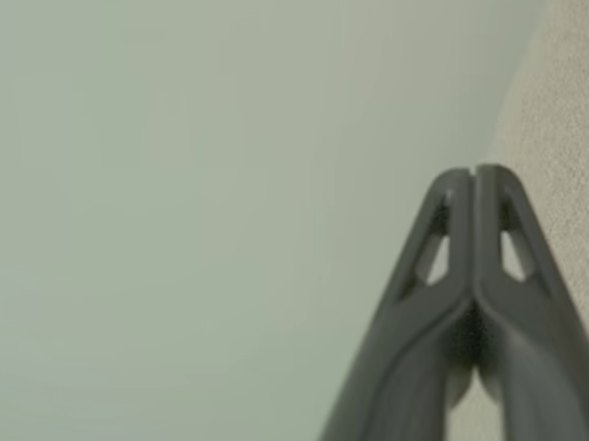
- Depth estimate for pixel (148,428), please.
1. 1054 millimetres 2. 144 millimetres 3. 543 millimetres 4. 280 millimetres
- 1
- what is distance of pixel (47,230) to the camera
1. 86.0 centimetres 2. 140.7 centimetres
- 1
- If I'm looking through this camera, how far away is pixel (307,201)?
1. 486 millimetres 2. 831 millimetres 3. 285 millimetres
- 2
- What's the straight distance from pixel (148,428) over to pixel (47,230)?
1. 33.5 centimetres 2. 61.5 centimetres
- 1
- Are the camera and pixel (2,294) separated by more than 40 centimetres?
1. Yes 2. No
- 1
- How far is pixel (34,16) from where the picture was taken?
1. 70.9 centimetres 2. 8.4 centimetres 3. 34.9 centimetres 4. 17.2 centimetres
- 1
